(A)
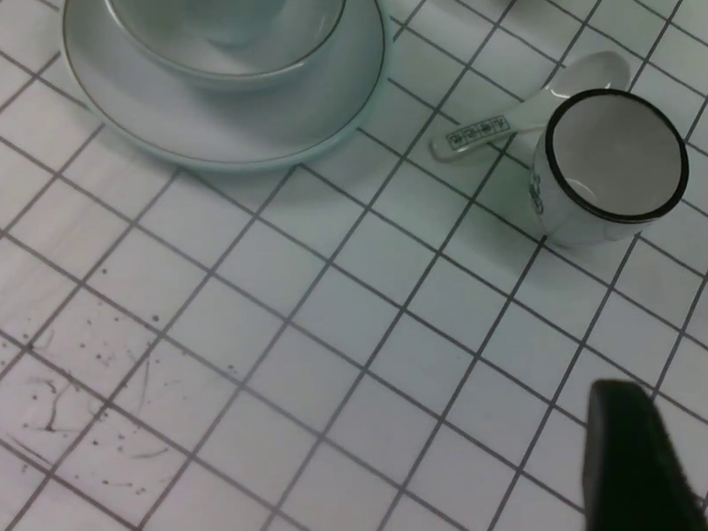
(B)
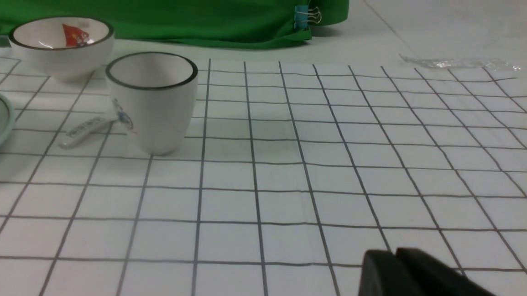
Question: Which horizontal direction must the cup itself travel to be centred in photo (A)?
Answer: left

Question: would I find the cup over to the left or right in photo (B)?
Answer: left

